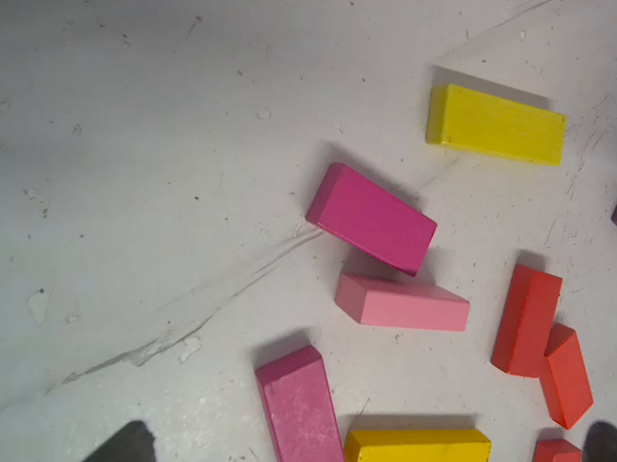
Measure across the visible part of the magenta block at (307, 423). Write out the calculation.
Actual size ≈ 2.9 cm
Endpoints: (271, 433), (335, 417)
Size in the image = sqrt((335 - 271)^2 + (433 - 417)^2) = 66 px
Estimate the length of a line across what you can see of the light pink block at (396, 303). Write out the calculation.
Actual size ≈ 6.7 cm
Endpoints: (335, 296), (468, 313)
Size in the image = sqrt((468 - 335)^2 + (313 - 296)^2) = 134 px
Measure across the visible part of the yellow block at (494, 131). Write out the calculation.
Actual size ≈ 2.9 cm
Endpoints: (491, 154), (501, 98)
Size in the image = sqrt((501 - 491)^2 + (154 - 98)^2) = 57 px
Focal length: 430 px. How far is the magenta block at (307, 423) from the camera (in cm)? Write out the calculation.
Depth = focal length * actual size / size in the image = 430 * 2.9 / 66 = 18.9 cm
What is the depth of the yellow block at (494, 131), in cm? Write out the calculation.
Depth = focal length * actual size / size in the image = 430 * 2.9 / 57 = 21.9 cm
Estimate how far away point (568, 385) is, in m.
0.284
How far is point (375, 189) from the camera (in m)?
0.199
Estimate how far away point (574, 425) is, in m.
0.316
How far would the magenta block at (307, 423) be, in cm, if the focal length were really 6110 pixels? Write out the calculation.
Depth = focal length * actual size / size in the image = 6110 * 2.9 / 66 = 268.5 cm
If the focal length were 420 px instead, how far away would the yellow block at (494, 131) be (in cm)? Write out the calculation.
Depth = focal length * actual size / size in the image = 420 * 2.9 / 57 = 21.4 cm
